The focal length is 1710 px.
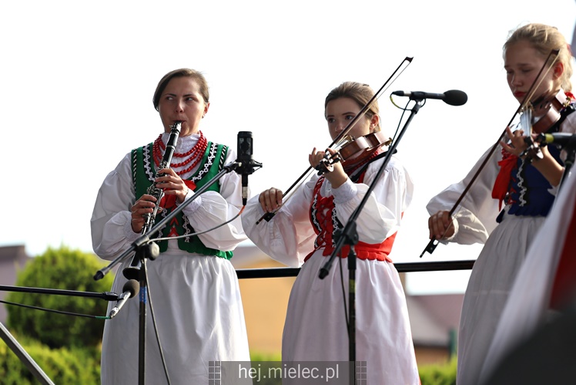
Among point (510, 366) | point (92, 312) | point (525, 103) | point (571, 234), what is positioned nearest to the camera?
point (510, 366)

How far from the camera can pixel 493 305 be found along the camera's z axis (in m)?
5.77

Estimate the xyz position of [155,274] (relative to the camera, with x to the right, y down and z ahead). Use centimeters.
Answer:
(-53, 33, 694)

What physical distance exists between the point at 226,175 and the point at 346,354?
1.26 meters

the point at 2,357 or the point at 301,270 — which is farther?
the point at 2,357

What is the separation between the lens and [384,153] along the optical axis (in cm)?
677

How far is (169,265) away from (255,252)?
31.7 metres

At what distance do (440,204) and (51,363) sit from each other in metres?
14.3

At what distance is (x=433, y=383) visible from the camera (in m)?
21.2

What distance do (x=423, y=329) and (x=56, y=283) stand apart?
18.1 metres

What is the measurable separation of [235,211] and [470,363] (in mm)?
1626

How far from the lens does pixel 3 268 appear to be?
41.1 m

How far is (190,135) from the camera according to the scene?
24.2 ft

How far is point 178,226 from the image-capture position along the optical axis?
275 inches

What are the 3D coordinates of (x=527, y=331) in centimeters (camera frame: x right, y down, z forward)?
(30, 18, 217)

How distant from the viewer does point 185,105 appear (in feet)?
24.1

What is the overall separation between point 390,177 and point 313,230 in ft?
2.43

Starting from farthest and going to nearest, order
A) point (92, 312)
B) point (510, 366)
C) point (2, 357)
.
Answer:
point (92, 312) > point (2, 357) > point (510, 366)

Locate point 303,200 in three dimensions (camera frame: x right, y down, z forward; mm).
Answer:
(66, 36, 7191)

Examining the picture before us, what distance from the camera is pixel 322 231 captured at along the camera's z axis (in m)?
6.67

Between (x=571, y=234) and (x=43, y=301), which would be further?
(x=43, y=301)

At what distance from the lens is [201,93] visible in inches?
294

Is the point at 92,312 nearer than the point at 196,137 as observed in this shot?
No
